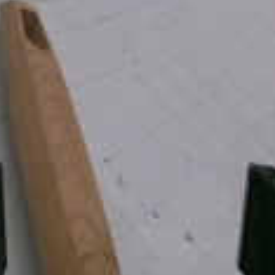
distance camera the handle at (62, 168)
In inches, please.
It's roughly 5.8 in from the lens.

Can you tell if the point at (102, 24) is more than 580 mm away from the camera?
No

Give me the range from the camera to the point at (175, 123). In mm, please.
The depth is 218 mm.

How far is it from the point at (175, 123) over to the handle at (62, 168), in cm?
approx 8.1 cm

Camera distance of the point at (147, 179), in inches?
Its depth is about 7.4 in.

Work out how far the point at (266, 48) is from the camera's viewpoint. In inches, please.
Somewhere near 12.1 in.

